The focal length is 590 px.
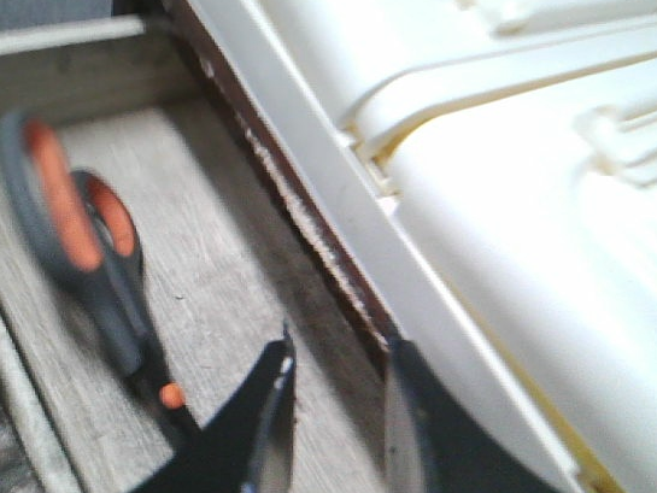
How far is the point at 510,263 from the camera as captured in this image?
155 millimetres

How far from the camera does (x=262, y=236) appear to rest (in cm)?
29.8

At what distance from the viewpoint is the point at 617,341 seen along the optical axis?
0.143 metres

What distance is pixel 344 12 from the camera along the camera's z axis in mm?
182

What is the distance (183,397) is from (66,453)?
0.047 metres

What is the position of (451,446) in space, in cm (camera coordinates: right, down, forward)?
(1.6, 2.6, 7.6)

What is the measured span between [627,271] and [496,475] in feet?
0.376

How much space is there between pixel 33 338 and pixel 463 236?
0.161 metres

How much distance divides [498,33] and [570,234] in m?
0.085

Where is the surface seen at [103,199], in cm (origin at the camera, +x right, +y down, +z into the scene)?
(-9.8, -2.1, 26.2)

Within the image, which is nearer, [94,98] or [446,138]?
[446,138]

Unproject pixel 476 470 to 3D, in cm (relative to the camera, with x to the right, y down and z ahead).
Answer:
(1.8, 2.6, 7.1)

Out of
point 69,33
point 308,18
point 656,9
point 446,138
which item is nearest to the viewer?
point 446,138

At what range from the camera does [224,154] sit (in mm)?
318

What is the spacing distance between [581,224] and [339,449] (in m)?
0.143

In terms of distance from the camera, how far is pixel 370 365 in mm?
279

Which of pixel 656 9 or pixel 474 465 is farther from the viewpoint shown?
pixel 656 9

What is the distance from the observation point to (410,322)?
190mm

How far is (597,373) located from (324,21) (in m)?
0.128

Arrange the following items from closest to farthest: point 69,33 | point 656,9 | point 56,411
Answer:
point 56,411 → point 69,33 → point 656,9

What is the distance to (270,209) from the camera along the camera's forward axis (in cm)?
30.9

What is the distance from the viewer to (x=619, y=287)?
158 mm

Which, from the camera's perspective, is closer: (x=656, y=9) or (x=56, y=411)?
(x=56, y=411)
